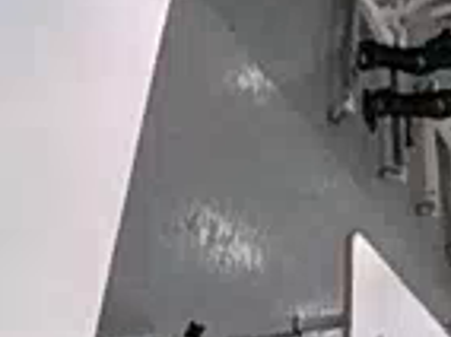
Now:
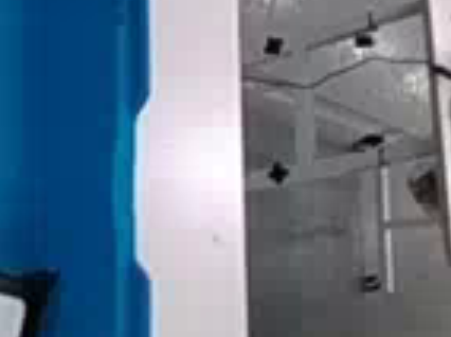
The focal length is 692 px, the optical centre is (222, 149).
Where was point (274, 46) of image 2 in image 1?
[195, 331]
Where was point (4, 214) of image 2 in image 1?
out of view
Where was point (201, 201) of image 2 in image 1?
out of view
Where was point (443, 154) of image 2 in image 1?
out of view
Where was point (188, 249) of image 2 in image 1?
out of view
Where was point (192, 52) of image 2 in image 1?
out of view
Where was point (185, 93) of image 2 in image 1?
out of view
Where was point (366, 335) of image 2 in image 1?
out of view
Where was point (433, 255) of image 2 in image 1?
out of view
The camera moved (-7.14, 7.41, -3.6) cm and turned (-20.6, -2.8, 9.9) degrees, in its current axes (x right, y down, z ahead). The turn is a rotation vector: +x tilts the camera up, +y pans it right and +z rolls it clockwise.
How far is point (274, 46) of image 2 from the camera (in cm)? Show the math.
Match in image 1: (195, 331)
Lens distortion: small
With the camera's turn undone = (195, 331) rotated by (20.6, 2.8, -9.9) degrees = (239, 78)
Parallax in x = 239 − 274 = -35 px
Pixels from centre = 239 − 222 = 17 px
Depth = (focal length × move right − pixels from centre × move ahead) ÷ parallax = (692 × (-7.14) − 17 × (-3.6)) ÷ (-35) = (-4940.88 − (-61.2)) ÷ (-35) = -4879.68 ÷ (-35) = 139.4 cm
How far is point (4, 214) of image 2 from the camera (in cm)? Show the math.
Match in image 1: out of view, so can't triangulate
Estimated depth ≈ 35.4 cm
